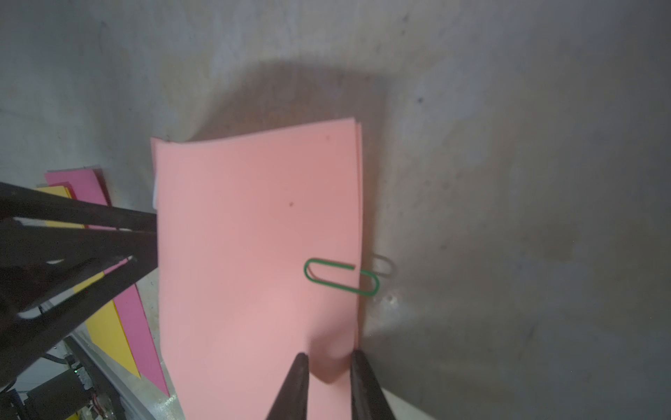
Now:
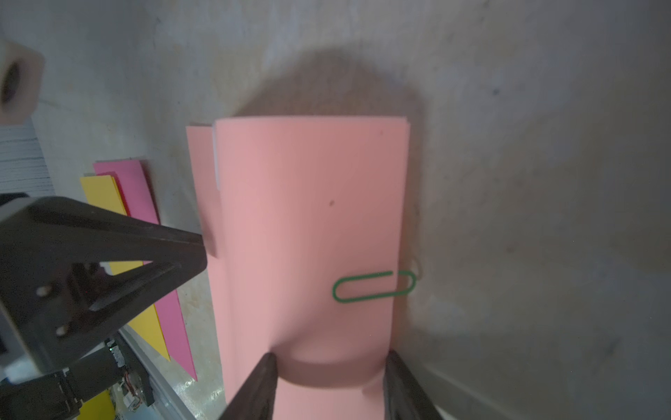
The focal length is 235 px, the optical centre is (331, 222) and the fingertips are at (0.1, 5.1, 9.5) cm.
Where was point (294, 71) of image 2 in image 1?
[241, 80]
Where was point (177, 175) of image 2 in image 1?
[134, 184]
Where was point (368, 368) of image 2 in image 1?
[335, 363]
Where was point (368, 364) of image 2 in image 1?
[334, 359]
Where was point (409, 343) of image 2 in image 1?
[371, 344]
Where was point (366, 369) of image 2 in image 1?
[333, 364]
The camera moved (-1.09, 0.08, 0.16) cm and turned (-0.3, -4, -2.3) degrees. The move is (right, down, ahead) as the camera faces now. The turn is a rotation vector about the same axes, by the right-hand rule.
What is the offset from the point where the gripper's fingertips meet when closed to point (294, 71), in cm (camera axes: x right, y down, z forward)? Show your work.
In image 1: (241, 80)
Lens distortion: small
Without the rotation = (241, 80) rotated by (0.3, 4, 2.3) degrees = (265, 78)
Shift in x = 265 - 294 = -29 px
Pixels from centre = 265 - 331 = -66 px
Depth = (focal length * move right - pixels from centre * move ahead) / shift = (235 * (-1.09) - (-66) * 0.16) / (-29) = (-256.15 - (-10.56)) / (-29) = -245.59 / (-29) = 8.5 cm
Right of the camera ~ -1.3 cm
Down from the camera ~ -5.1 cm
From the fingertips = (right, down, depth) - fingertips = (-1.3, -5.1, 8.5) - (0.1, 5.1, 9.5) = (-1.4, -10.2, -1.0) cm
Would closing now pinch that exact spot? no
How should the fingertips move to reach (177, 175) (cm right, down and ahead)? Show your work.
In image 1: (134, 184)
Lens distortion: small
Without the rotation = (134, 184) rotated by (0.3, 4, 2.3) degrees = (162, 178)
Shift in x = 162 - 177 = -15 px
Pixels from centre = 162 - 331 = -169 px
Depth = (focal length * move right - pixels from centre * move ahead) / shift = (235 * (-1.09) - (-169) * 0.16) / (-15) = (-256.15 - (-27.04)) / (-15) = -229.11 / (-15) = 15.3 cm
Right of the camera ~ -10.0 cm
Down from the camera ~ -2.9 cm
From the fingertips = (right, down, depth) - fingertips = (-10.0, -2.9, 15.3) - (0.1, 5.1, 9.5) = (-10.1, -8.0, 5.8) cm
Would closing now pinch that exact spot? no
